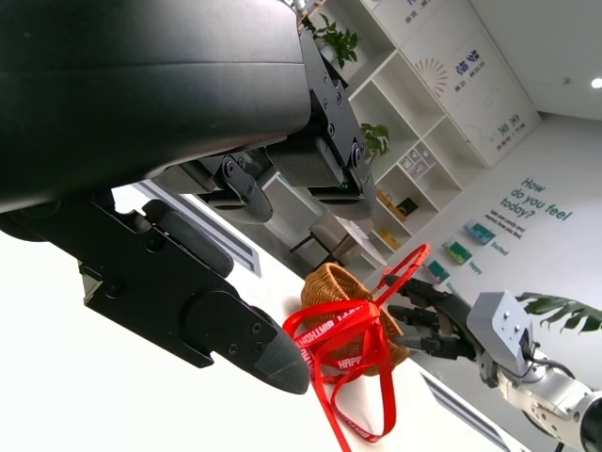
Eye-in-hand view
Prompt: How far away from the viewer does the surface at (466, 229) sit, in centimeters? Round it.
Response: Around 366 centimeters.

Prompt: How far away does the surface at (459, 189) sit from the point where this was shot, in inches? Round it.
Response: Around 159 inches.

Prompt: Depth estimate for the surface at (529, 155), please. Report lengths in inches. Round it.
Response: Around 143 inches.

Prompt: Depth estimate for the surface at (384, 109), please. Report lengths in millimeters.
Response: Around 3920 millimeters.

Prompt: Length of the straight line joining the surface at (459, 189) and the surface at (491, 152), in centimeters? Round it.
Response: Around 50 centimeters.

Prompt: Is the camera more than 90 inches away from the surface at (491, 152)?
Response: Yes.

